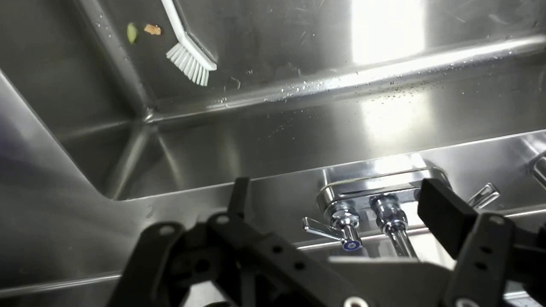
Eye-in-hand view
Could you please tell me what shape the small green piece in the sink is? The small green piece is roughly oval.
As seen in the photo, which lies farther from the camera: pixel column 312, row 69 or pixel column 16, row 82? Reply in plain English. Pixel column 312, row 69, it's more distant.
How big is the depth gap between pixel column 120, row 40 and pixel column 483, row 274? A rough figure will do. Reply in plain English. Depth difference is 315mm.
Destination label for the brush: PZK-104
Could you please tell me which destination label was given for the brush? The destination label for the brush is PZK-104.
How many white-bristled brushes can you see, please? One brush
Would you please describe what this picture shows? A white brush and two small scraps, one green and one orange-brown, lie in a stainless steel sink with a chrome faucet, and black gripper parts are visible at the bottom edge.
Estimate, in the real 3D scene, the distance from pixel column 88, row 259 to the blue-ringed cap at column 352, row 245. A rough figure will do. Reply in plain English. Looks like 349mm.
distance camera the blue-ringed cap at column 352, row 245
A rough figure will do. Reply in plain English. Looks like 331mm.
